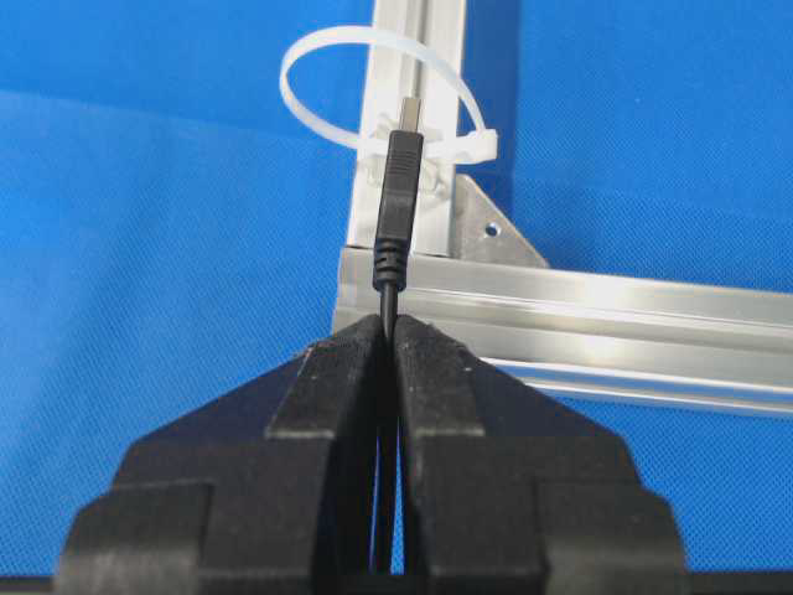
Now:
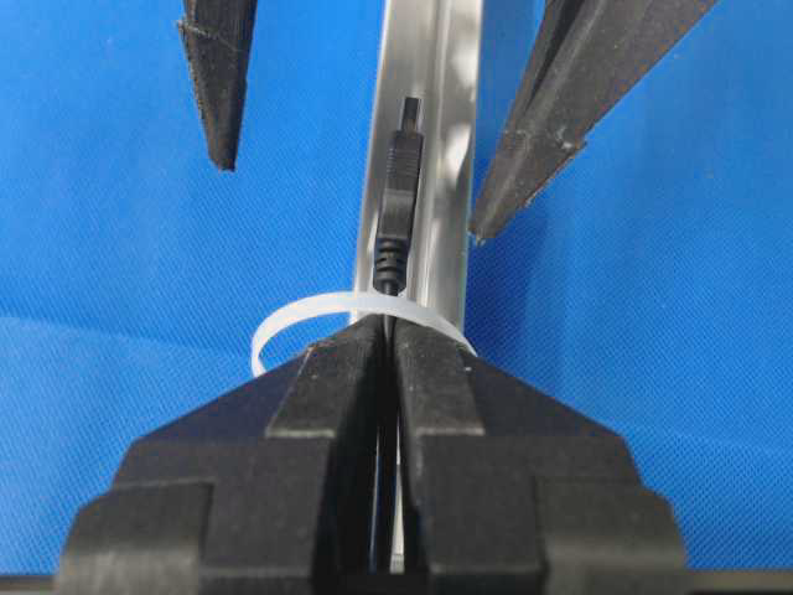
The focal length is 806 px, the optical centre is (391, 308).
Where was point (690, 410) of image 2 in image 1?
[650, 182]
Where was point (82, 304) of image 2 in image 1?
[132, 93]
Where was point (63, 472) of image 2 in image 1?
[120, 219]
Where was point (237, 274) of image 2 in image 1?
[262, 72]
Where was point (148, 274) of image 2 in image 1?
[187, 71]
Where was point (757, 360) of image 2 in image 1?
[709, 144]
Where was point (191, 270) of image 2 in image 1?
[223, 69]
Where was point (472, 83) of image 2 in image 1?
out of view
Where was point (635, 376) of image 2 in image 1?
[602, 154]
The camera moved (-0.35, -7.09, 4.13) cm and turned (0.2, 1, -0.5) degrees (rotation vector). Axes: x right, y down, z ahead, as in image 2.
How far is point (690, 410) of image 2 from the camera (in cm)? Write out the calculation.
Match in image 1: (650, 182)
Lens distortion: small
Corrected for the turn = (650, 182) rotated by (-0.2, -1, 0.5) degrees = (636, 188)
Disparity in y = 188 - 410 = -222 px
Pixels from centre = 188 - 308 = -120 px
Depth = (focal length * move down - pixels from centre * move ahead) / disparity = (806 * (-7.09) - (-120) * 4.13) / (-222) = (-5714.54 - (-495.6)) / (-222) = -5218.94 / (-222) = 23.5 cm
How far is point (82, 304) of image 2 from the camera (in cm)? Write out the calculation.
Match in image 1: (132, 93)
Lens distortion: small
Corrected for the turn = (132, 93) rotated by (-0.2, -1, 0.5) degrees = (119, 92)
Disparity in y = 92 - 304 = -212 px
Pixels from centre = 92 - 308 = -216 px
Depth = (focal length * move down - pixels from centre * move ahead) / disparity = (806 * (-7.09) - (-216) * 4.13) / (-212) = (-5714.54 - (-892.08)) / (-212) = -4822.46 / (-212) = 22.7 cm
